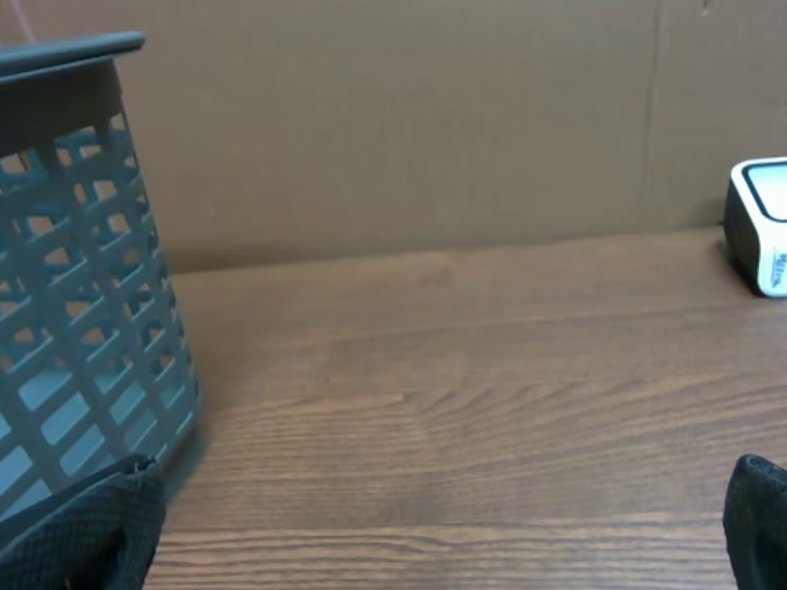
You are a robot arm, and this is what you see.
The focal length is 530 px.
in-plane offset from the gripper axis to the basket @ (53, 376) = left by 192mm, down by 80mm
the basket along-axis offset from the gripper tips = 148mm
